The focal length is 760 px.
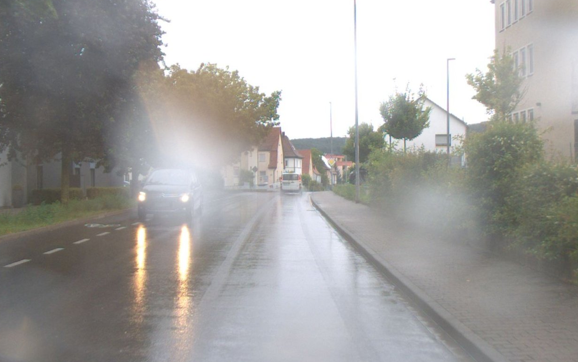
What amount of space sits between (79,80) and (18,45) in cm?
210

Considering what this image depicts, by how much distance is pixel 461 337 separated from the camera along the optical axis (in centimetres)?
712

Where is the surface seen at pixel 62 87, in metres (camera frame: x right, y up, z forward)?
(-7.26, 2.83, 24.17)

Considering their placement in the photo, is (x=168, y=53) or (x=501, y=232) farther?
(x=168, y=53)

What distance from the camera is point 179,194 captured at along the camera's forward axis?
25.4 meters

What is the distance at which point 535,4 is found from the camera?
4097cm

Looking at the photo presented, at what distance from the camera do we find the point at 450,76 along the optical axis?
126ft

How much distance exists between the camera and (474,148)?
1321 cm

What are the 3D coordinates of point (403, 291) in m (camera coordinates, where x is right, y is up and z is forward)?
(1.52, -1.39, 10.01)

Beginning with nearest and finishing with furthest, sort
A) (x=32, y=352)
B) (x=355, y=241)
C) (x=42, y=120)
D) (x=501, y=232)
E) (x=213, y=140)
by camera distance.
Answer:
(x=32, y=352) < (x=501, y=232) < (x=355, y=241) < (x=42, y=120) < (x=213, y=140)

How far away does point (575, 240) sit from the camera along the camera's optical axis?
9.36 metres

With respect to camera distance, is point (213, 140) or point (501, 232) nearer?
point (501, 232)

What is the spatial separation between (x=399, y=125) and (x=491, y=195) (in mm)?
26647

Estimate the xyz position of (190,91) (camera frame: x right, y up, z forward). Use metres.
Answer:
(-4.80, 4.14, 36.69)

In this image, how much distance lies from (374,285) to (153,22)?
17.3 meters

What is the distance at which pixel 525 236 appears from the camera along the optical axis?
1082 centimetres

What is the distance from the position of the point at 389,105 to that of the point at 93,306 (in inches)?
1321

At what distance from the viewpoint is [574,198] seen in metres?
8.52

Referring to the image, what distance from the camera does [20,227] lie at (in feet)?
60.0

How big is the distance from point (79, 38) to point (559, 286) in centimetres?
1877

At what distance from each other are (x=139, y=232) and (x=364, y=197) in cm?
1061

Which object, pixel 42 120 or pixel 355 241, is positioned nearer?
pixel 355 241

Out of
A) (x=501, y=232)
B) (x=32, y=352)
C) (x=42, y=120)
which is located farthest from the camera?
(x=42, y=120)
